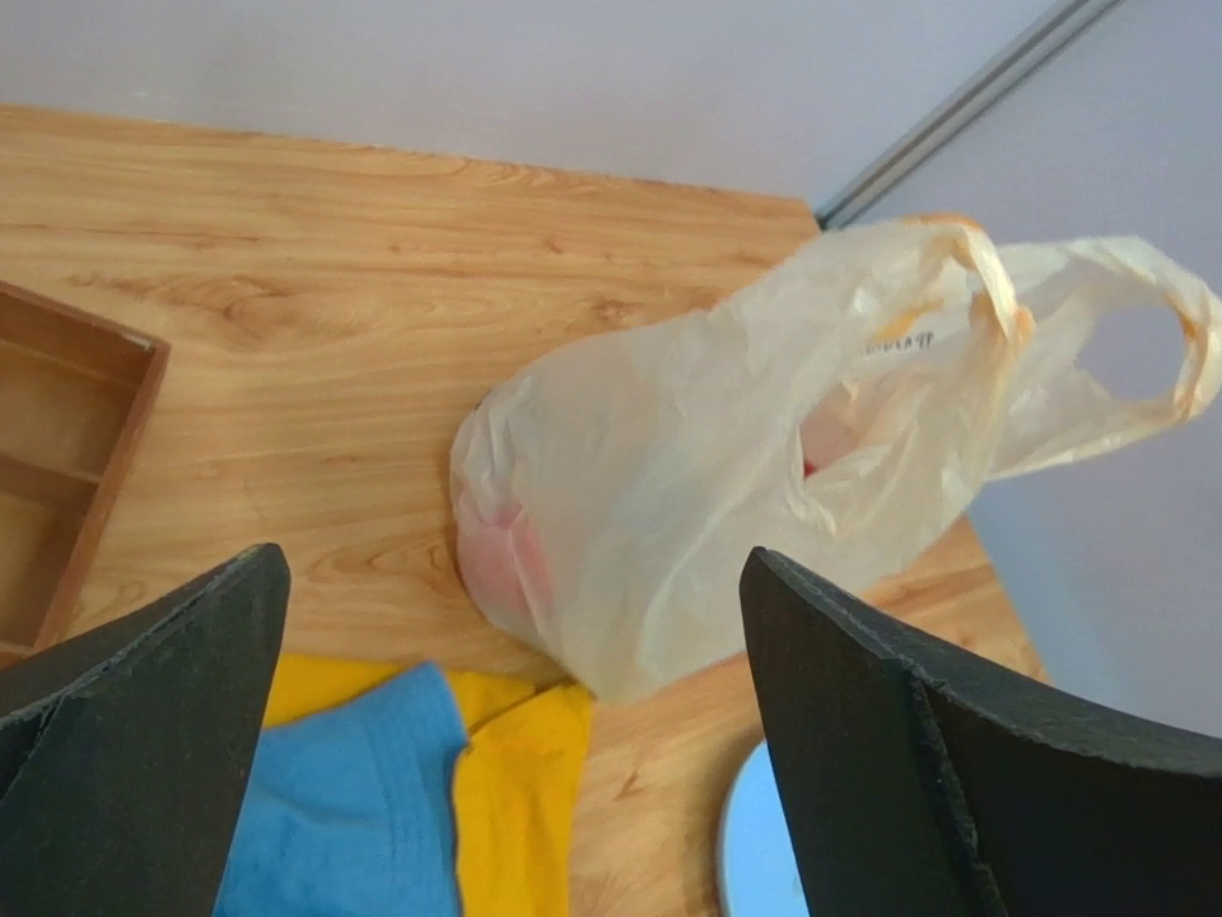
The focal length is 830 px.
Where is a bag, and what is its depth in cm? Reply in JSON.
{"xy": [764, 459], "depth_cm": 31.2}
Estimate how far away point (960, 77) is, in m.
0.82
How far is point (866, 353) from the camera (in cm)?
28.7
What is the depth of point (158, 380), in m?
0.43
